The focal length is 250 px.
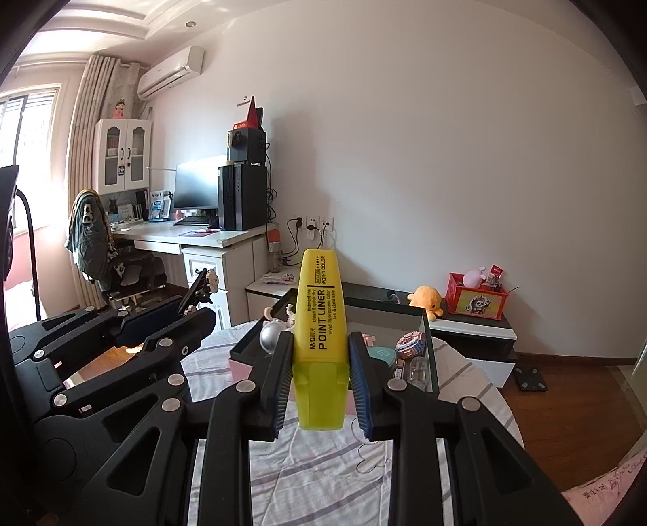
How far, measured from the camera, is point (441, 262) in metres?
1.33

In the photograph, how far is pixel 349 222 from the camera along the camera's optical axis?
56.48 inches

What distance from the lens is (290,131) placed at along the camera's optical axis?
1.37m

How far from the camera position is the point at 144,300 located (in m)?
1.73

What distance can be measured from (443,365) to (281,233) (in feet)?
4.45

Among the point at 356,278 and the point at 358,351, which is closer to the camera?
the point at 358,351

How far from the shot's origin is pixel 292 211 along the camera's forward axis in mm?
1524

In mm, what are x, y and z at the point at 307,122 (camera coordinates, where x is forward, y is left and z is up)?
(1319, 67, 946)

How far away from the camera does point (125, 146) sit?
1512 mm

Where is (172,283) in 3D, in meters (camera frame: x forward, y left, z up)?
(2.194, 1.468, -0.067)

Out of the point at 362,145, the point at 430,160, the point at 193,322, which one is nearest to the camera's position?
the point at 193,322

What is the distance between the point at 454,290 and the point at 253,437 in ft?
4.41

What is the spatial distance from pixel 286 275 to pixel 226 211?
20.02 inches

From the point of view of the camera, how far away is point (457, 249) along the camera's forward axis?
50.09 inches

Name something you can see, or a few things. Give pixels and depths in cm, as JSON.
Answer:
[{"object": "red crate", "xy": [479, 302], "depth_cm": 111.4}, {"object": "low cabinet", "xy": [477, 328], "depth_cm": 104.0}, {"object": "dark open box", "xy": [384, 306], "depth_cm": 47.8}, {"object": "yellow highlighter", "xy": [320, 320], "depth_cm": 10.8}, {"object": "orange plush", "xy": [427, 300], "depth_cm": 113.3}, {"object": "round table", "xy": [324, 465], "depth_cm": 21.6}]

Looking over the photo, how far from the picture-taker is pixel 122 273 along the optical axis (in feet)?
4.43

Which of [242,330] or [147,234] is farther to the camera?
[147,234]

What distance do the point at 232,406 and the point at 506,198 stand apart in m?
1.58
